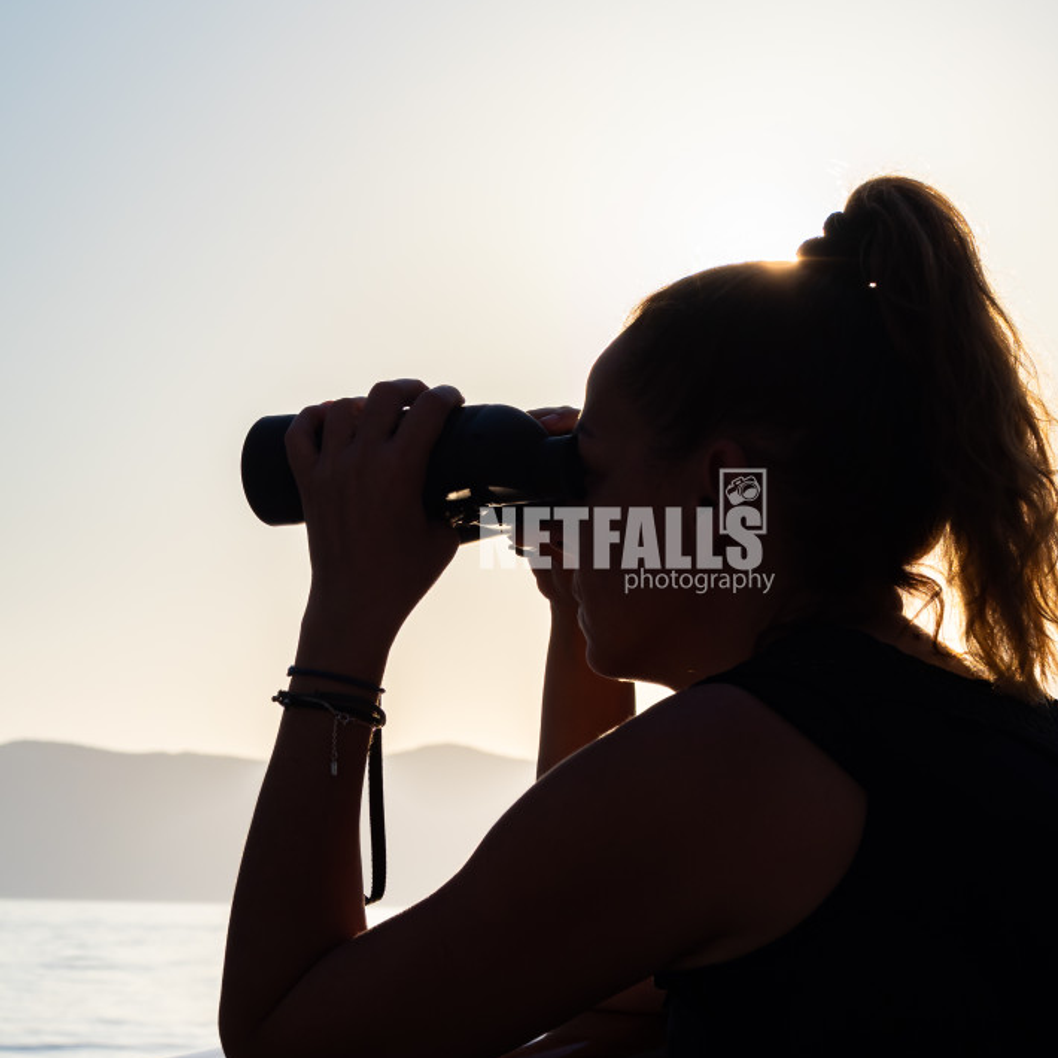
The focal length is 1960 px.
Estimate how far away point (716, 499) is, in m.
0.961
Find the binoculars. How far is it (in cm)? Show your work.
Location: (450, 470)
Edge pixels: (245, 476), (578, 462)
Apparent size = sqrt((578 - 245)^2 + (476 - 462)^2) = 333 px
Physical size: about 17.0 cm
Distance = focal length * physical size / apparent size = 1960 * 17.0 / 333 = 100.1 cm
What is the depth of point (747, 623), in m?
0.972
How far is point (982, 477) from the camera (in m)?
0.951
